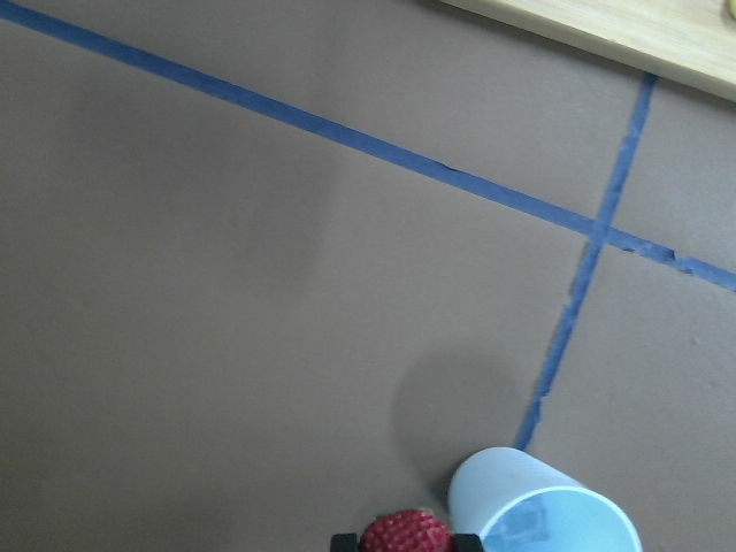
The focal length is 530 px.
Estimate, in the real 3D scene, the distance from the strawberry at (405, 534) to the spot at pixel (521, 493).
9.9 cm

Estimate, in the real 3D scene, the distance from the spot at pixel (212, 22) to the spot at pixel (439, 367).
22.8 cm

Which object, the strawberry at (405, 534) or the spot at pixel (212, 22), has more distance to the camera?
the spot at pixel (212, 22)

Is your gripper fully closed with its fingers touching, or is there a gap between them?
There is a gap between the fingers, with a red, bumpy object filling it.

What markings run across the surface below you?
Strips of blue tape cross each other on the plain grey-brown surface.

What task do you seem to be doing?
Picking up or moving a red, strawberry-like object near a cup

